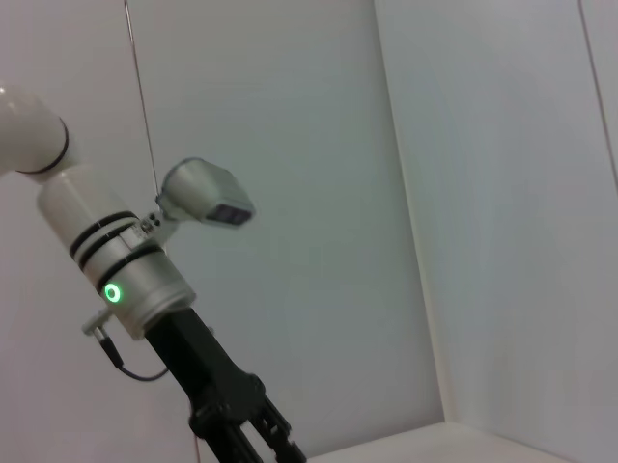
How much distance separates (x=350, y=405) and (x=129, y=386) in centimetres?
32.9

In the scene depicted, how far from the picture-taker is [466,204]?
87.0 cm

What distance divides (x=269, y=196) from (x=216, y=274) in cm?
15.1

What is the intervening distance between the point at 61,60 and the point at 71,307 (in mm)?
355

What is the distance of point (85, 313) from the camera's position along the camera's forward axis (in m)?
0.800

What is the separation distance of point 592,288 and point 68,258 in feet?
2.178

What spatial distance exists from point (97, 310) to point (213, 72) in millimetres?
404

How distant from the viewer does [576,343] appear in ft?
2.249

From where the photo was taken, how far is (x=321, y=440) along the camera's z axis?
0.883 m

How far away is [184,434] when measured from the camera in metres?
0.820

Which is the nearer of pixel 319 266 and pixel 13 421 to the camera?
pixel 13 421

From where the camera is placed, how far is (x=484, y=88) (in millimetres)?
822

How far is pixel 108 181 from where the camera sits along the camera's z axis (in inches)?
33.15

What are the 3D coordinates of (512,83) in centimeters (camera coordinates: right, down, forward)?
(25.8, -19.7, 77.3)

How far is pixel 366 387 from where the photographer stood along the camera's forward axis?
92.3cm

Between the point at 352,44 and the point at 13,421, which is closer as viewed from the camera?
the point at 13,421

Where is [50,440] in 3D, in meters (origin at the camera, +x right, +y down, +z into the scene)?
(-0.345, 0.270, 0.769)

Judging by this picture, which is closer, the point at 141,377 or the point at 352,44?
the point at 141,377

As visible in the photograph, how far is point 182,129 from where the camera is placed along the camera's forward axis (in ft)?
2.934

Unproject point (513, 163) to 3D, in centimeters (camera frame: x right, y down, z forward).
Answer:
(26.1, -9.2, 77.7)

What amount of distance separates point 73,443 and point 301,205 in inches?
18.36
